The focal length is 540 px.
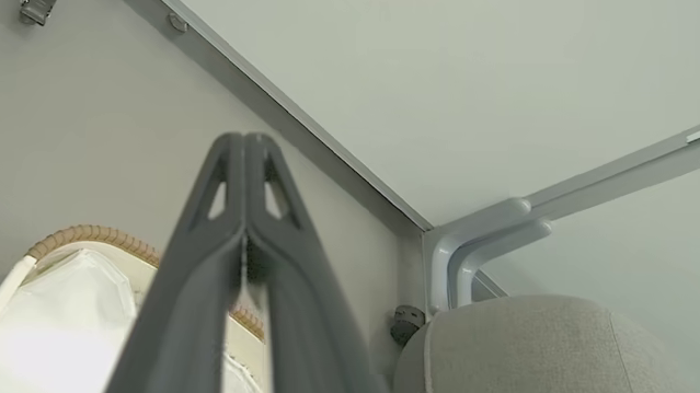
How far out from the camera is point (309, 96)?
791 millimetres

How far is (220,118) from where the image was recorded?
0.77 meters

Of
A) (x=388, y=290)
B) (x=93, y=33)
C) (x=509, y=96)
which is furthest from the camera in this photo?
(x=388, y=290)

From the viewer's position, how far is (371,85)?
0.77 metres

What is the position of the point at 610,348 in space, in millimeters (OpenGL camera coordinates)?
(270, -157, -655)

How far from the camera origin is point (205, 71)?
2.571 feet

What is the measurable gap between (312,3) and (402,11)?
0.11 metres

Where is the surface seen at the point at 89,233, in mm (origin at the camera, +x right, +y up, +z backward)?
(-191, -30, -375)

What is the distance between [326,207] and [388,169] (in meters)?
0.12

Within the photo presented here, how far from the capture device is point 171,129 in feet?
2.25

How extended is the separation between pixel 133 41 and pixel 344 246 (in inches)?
18.25

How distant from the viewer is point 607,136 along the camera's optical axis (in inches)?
32.40

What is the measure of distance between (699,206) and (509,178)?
27.5 centimetres

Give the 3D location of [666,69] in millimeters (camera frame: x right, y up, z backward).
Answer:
(390, 162, -737)

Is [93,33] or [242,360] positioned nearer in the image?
[242,360]

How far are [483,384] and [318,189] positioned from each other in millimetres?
371

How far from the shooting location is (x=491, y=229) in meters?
0.96

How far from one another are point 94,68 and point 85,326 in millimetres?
342

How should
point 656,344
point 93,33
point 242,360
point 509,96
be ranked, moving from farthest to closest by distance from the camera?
point 509,96
point 656,344
point 93,33
point 242,360

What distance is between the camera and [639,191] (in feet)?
2.96

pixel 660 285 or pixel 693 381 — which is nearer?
pixel 693 381

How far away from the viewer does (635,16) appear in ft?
2.24
